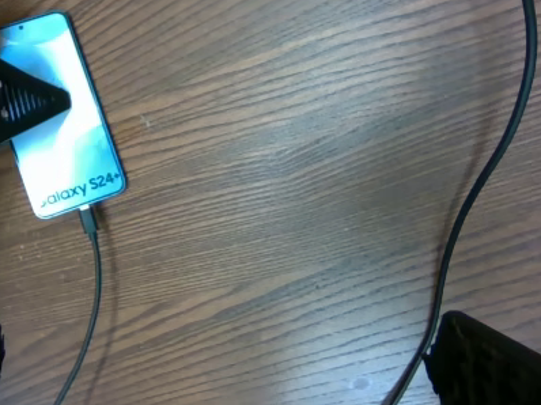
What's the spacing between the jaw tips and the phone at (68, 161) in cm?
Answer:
30.6
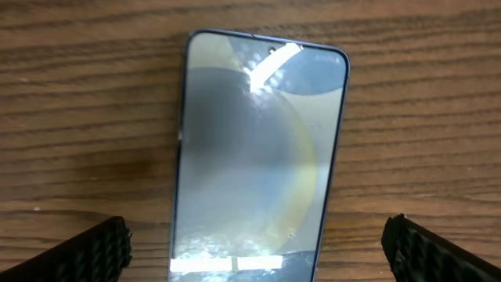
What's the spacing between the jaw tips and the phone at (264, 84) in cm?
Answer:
6.2
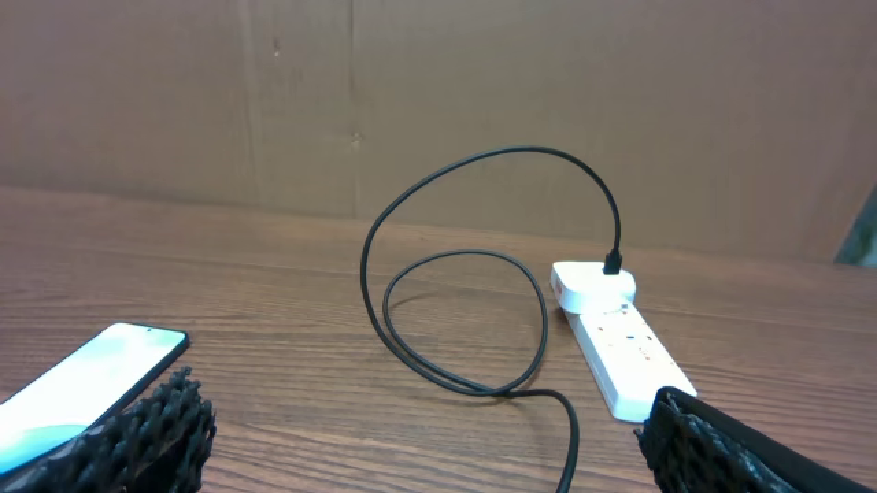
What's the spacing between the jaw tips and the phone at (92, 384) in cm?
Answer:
34.6
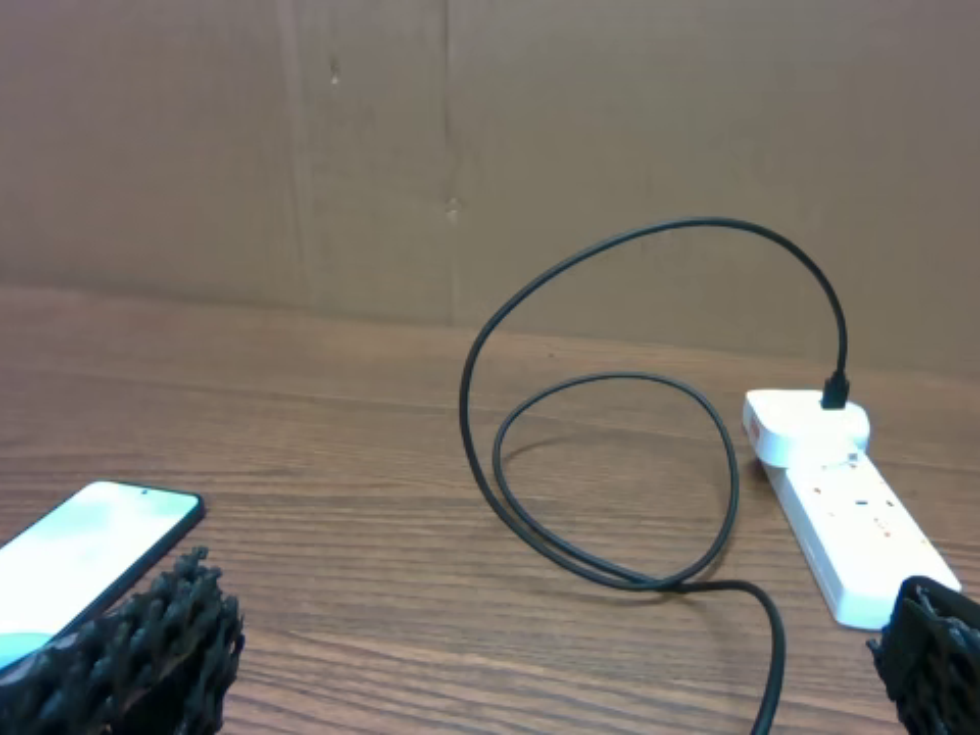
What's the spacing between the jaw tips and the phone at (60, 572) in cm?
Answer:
34.6
